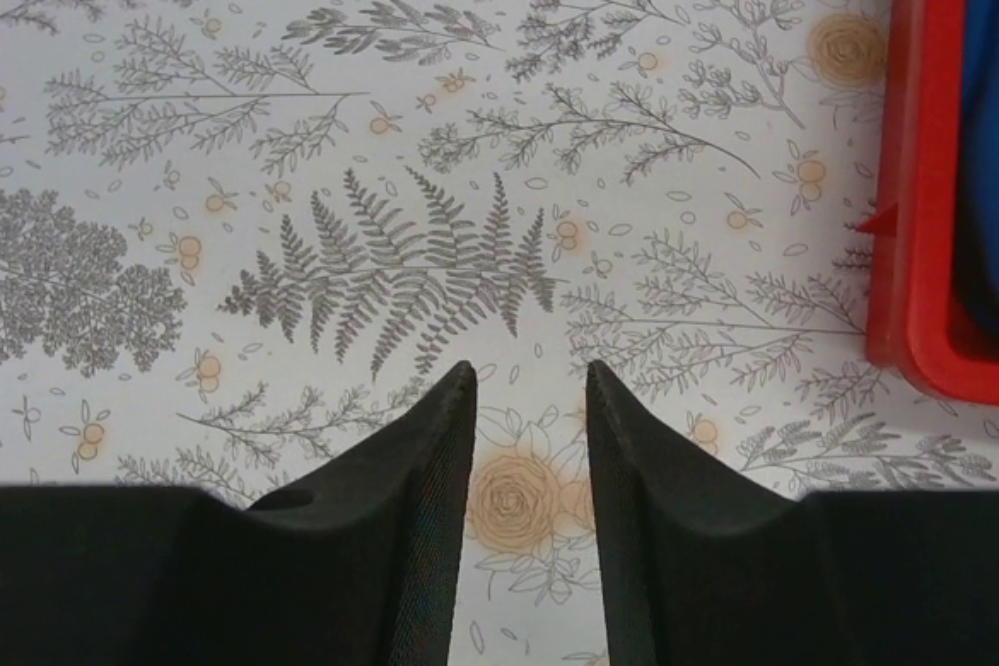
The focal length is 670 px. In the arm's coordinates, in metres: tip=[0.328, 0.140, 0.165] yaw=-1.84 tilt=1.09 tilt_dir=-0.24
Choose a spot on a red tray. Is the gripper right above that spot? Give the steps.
Red tray: pixel (923, 335)
Where the gripper would land: (554, 409)
Gap right in the picture: about 0.123 m
Gap up in the picture: about 0.019 m
Picture right, in the arm's axes = (cos(yaw), sin(yaw)) = (cos(-1.84), sin(-1.84)) = (-0.266, -0.964)
Picture up, in the arm's axes = (-sin(yaw), cos(yaw)) = (0.964, -0.266)
Move = gap right * picture right + gap up * picture up = 0.123 * (-0.266, -0.964) + 0.019 * (0.964, -0.266) = (-0.014, -0.124) m
Target = tip + move = (0.328, 0.140) + (-0.014, -0.124) = (0.314, 0.016) m
Length of the move = sqrt((-0.014)^2 + (-0.124)^2) = 0.125 m
Lined up (within 0.02 m)? 0.125 >= 0.02, so no
